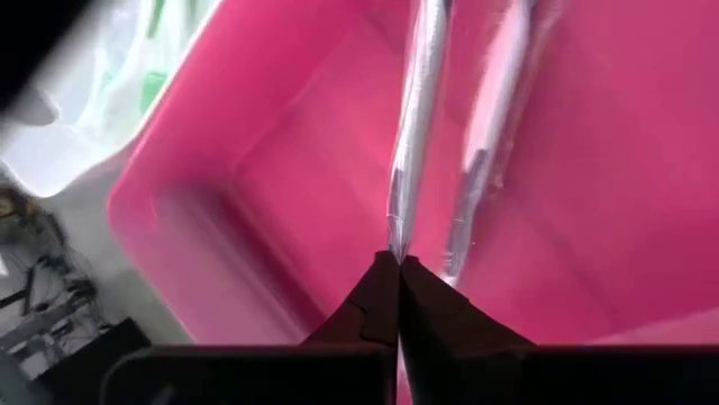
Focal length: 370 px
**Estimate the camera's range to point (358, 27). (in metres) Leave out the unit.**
0.150

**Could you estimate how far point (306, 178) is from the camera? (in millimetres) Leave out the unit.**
189

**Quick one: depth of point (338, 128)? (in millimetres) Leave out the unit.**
171

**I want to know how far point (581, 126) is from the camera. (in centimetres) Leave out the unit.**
13.1

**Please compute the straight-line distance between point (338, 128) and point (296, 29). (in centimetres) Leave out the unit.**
4.6

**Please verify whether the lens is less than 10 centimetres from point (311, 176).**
No.

